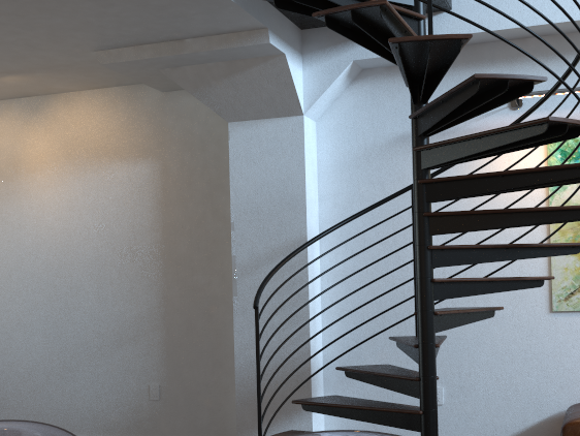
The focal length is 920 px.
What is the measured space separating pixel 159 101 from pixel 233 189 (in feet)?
3.73

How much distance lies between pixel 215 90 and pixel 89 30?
1.10 meters

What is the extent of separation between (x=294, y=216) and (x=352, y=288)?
2.32ft

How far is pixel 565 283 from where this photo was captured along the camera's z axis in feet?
20.9

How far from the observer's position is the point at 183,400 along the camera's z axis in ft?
23.8

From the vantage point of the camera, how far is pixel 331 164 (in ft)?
23.0

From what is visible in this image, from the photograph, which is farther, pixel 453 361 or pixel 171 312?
pixel 171 312

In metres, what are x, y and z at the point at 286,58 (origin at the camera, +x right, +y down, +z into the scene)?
(-0.03, -1.11, 6.47)

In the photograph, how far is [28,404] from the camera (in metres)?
7.73

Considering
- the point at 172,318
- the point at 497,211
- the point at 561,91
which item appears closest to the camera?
the point at 497,211

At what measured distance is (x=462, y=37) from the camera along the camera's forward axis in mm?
4329

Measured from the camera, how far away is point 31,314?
7772 mm

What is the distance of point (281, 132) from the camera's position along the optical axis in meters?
6.83

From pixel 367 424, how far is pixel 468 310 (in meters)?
1.66

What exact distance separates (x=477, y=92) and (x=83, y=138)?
4.09 metres

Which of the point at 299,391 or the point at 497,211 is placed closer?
the point at 497,211

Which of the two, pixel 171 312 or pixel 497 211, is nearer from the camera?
pixel 497 211

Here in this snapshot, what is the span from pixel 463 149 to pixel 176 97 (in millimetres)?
3171

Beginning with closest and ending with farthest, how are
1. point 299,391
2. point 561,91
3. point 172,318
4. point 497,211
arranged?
point 497,211
point 561,91
point 299,391
point 172,318

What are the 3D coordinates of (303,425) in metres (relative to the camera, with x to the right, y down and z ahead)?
(0.10, 1.51, 6.61)

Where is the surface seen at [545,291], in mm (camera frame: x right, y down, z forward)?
(1786, 518, 6427)

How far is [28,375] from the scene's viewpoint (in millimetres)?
7748

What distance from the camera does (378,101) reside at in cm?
692
